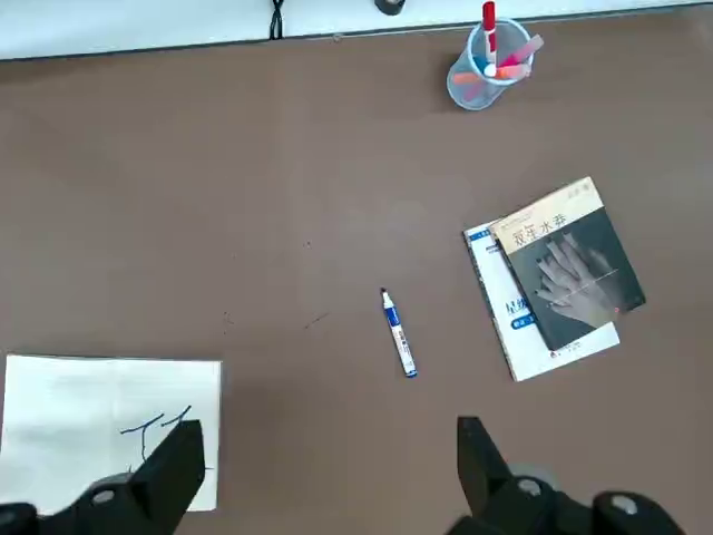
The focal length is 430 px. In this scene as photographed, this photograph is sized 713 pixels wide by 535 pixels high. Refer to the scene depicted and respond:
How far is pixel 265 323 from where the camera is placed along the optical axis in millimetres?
624

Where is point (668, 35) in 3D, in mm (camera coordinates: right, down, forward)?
(493, -372, 680)

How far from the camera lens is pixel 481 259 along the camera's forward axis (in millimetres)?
637

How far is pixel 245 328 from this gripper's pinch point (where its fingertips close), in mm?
491

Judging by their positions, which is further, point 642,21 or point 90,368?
point 642,21

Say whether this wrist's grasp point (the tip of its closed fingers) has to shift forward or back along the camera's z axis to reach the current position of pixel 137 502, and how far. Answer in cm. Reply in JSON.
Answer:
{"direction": "back", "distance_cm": 5.4}

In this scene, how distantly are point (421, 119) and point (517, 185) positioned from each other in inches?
6.96

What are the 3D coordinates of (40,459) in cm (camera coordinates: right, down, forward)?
(-43.7, 26.2, 59.0)

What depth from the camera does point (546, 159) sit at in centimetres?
66.1

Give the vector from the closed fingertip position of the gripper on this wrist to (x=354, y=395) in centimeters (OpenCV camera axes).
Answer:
(0.4, 12.9, 47.4)

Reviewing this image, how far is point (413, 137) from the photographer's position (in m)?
0.647

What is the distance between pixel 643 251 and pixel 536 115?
27.0cm

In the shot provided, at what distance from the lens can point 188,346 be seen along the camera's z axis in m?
0.615

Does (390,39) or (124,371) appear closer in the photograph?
(124,371)

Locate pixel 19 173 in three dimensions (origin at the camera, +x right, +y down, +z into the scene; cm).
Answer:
(-47.8, -13.6, 60.5)

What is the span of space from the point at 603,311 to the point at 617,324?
0.052m

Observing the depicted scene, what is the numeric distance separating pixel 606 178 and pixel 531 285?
216mm

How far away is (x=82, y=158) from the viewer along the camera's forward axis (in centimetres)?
61.1

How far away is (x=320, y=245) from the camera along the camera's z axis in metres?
0.632

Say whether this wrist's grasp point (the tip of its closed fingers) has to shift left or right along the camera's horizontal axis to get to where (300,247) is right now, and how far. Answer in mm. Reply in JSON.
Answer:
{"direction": "left", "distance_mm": 75}

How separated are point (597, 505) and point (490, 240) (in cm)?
57.3

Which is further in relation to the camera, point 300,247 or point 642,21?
point 642,21

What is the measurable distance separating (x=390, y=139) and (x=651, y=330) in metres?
0.499

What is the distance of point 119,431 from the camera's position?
1.961 feet

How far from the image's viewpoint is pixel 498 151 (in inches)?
25.80
